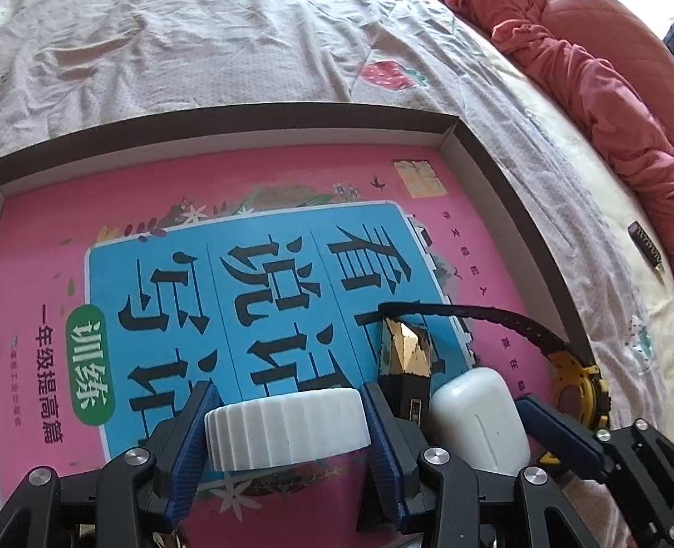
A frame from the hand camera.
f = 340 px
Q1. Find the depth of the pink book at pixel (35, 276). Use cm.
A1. Maybe 11.5 centimetres.

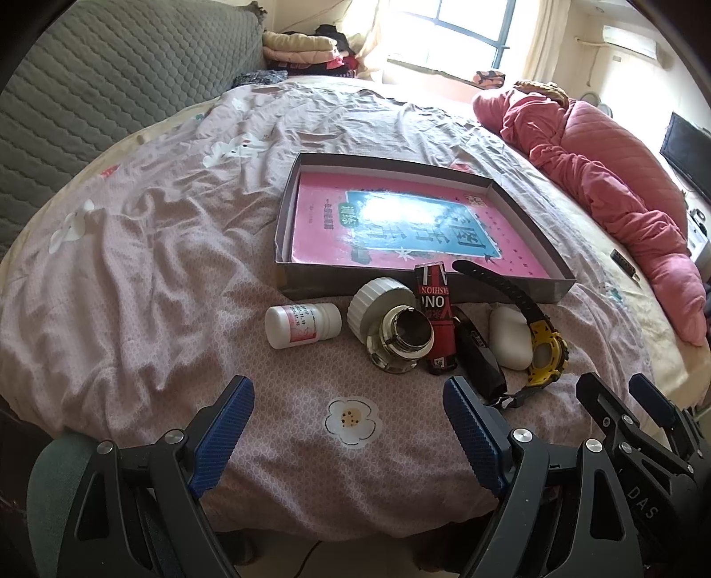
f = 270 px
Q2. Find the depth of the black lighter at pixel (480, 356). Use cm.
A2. Maybe 18.2 centimetres.

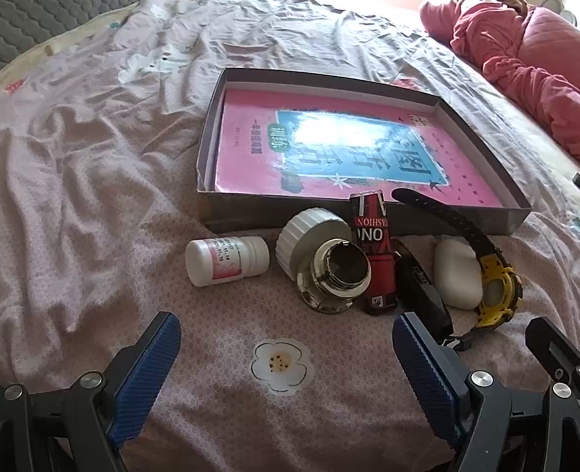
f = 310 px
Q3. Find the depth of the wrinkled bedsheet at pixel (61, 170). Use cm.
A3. Maybe 22.3 centimetres.

